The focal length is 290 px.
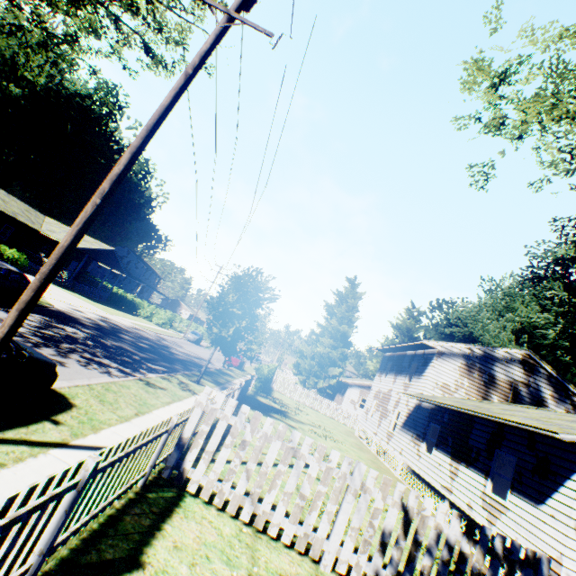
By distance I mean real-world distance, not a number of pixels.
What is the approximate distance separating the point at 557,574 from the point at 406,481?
8.90 meters

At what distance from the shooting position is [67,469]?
278cm

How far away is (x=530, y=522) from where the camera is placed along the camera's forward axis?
863cm

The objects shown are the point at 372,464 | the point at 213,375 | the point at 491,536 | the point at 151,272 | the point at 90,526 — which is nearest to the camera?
the point at 90,526

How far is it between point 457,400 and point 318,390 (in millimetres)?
31752

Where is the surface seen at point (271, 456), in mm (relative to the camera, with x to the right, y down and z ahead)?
(-336, 3406, 5812)

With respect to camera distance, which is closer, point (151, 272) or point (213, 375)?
point (213, 375)

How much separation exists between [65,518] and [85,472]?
0.45 meters

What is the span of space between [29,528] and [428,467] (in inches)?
644

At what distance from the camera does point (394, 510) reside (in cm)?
562

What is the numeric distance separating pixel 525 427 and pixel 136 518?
412 inches

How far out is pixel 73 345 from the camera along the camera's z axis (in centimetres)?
1208

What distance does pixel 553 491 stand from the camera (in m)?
8.41

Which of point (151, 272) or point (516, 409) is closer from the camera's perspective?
point (516, 409)

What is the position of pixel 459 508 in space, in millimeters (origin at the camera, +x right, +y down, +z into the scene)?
(6832, 8769, 11477)

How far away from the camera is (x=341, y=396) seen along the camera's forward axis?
41.5 meters

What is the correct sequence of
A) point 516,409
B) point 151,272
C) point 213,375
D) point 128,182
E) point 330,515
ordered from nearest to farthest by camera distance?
point 330,515
point 516,409
point 213,375
point 151,272
point 128,182

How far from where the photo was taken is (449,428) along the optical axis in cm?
1405

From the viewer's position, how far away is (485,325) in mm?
32250

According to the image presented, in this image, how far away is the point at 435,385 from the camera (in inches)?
712

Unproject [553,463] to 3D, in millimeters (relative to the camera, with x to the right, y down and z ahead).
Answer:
(8046, 5341, 8742)

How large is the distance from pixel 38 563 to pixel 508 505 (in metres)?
12.6
